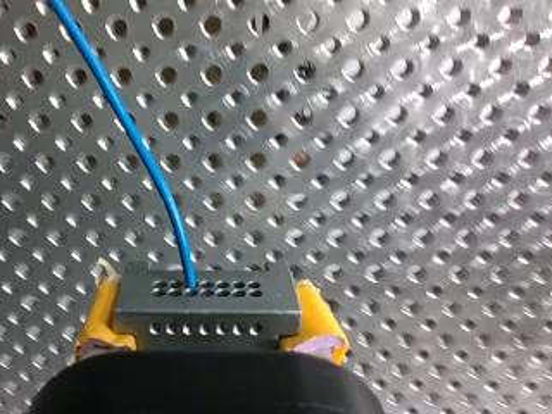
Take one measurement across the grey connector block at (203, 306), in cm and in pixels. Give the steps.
True size ≈ 4.5 cm
Edges: (116, 306), (299, 306)
Apparent size = 299 - 116 = 183 px
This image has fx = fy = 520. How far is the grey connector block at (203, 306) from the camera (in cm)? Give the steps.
Distance from the camera = focal length × true size / apparent size = 520 × 4.5 / 183 = 12.8 cm
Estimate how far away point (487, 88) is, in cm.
22.1
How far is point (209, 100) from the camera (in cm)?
23.1
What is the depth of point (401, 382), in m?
0.286
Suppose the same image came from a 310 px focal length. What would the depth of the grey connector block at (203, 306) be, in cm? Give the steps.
Distance from the camera = focal length × true size / apparent size = 310 × 4.5 / 183 = 7.6 cm
